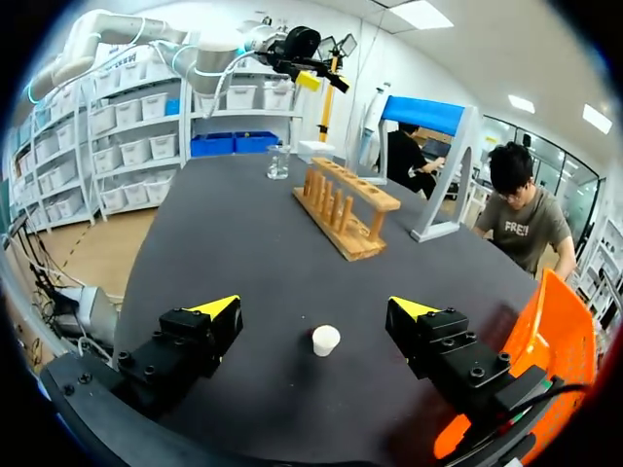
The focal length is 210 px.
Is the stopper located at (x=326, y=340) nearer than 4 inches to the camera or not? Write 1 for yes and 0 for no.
0

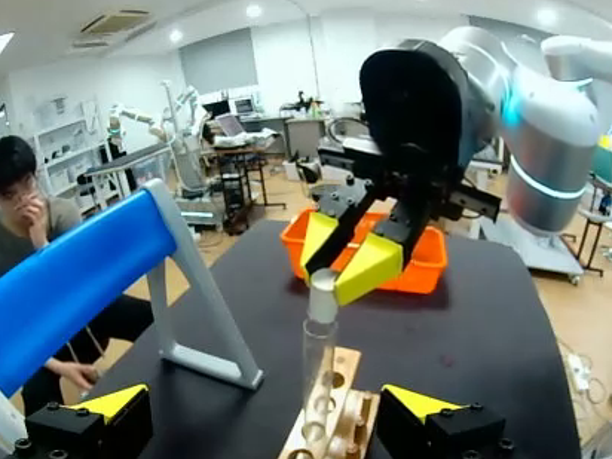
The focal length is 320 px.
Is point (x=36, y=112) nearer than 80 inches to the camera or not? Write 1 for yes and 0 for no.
0

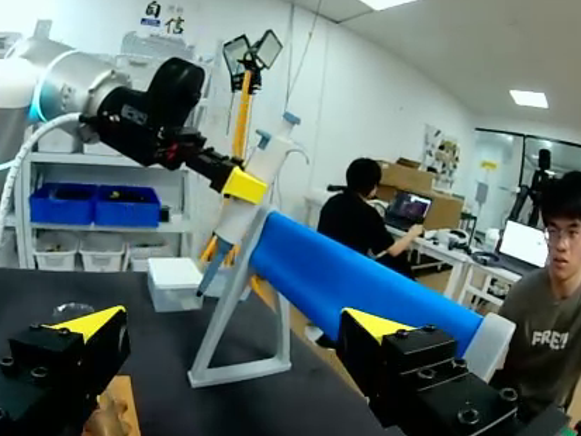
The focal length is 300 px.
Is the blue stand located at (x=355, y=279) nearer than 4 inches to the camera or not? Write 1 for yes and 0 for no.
0

